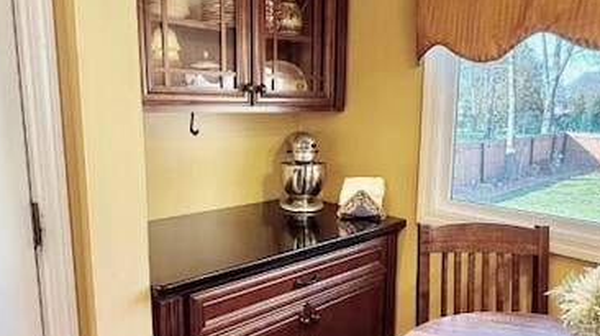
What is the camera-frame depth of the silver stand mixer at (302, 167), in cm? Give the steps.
Edges: (302, 131), (303, 214)
True size parallel to the image plane ≈ 39.4 cm
Apparent size = √((303 − 302)² + (214 − 131)²) = 83 px
Focal length ≈ 440 px
Distance from the camera = focal length × true size ÷ apparent size = 440 × 39.4 ÷ 83 = 208.9 cm
